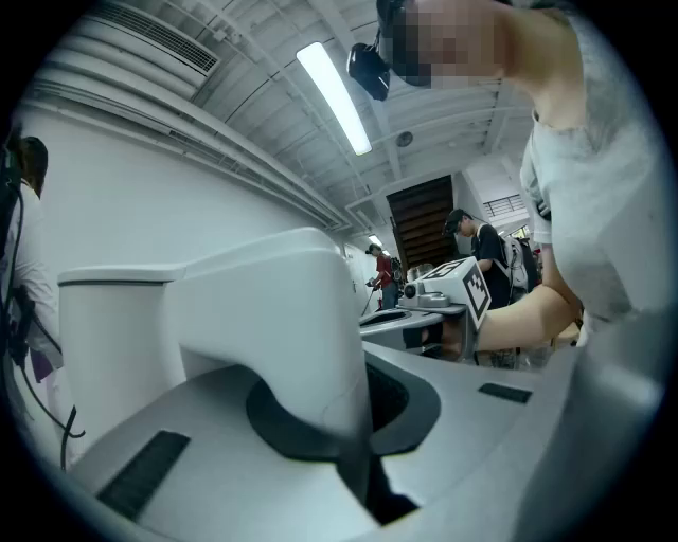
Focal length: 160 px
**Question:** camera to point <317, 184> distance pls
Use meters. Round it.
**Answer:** 2.20 m

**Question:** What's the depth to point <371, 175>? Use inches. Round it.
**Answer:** 88 in

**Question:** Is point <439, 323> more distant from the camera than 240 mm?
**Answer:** no

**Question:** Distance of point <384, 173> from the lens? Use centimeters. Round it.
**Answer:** 222 cm

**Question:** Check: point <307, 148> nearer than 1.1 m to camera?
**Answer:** no

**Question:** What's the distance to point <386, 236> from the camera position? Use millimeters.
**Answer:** 4187 mm

